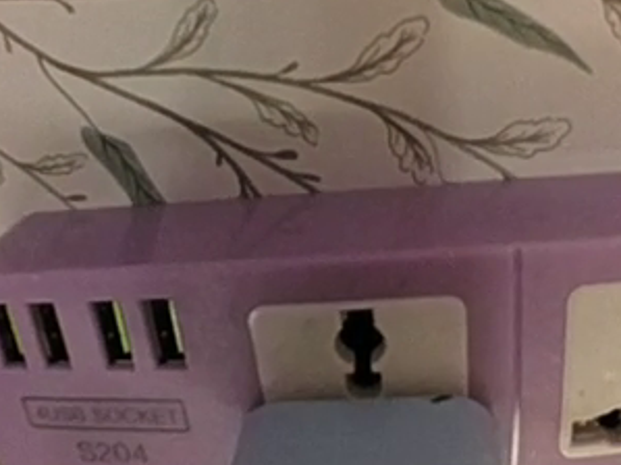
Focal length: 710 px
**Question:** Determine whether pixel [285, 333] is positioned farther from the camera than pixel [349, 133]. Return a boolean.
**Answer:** false

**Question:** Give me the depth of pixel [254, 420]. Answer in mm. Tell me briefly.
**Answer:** Approximately 107 mm.

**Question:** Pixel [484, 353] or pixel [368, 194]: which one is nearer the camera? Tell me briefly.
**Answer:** The nearer one is pixel [484, 353].

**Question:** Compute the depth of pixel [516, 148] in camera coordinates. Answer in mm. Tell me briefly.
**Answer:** The depth is 126 mm.

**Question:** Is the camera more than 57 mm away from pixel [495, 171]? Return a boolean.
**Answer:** true

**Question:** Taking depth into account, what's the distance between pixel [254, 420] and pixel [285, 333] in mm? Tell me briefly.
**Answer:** My estimate is 14 mm.

